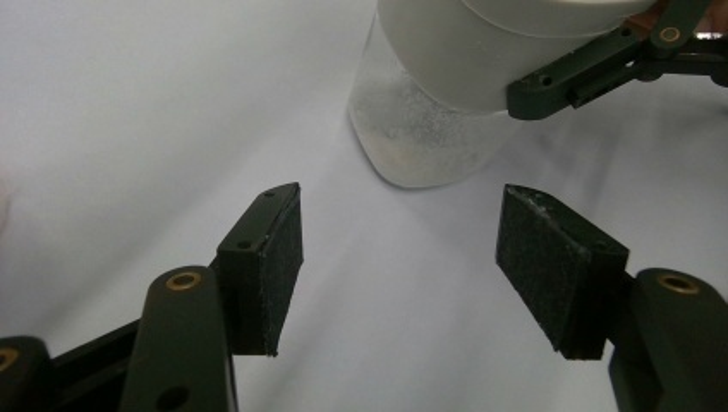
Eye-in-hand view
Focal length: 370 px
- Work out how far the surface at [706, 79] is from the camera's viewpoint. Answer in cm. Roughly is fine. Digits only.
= 31
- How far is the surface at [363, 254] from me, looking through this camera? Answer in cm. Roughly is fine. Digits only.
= 18
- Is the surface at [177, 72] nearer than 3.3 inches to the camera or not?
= No.
